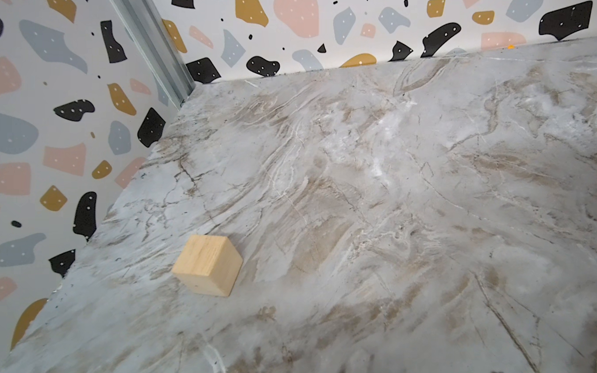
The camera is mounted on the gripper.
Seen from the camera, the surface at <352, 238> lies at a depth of 8.7 in.
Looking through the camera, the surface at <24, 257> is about 12.0 in away.
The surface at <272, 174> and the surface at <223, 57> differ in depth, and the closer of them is the surface at <272, 174>.
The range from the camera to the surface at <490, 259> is 7.0 in.
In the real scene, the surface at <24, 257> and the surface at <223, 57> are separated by 12.1 in, point to point.
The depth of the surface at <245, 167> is 12.3 in.
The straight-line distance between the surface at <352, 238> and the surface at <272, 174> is 4.3 in.
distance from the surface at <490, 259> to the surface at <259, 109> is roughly 11.8 in
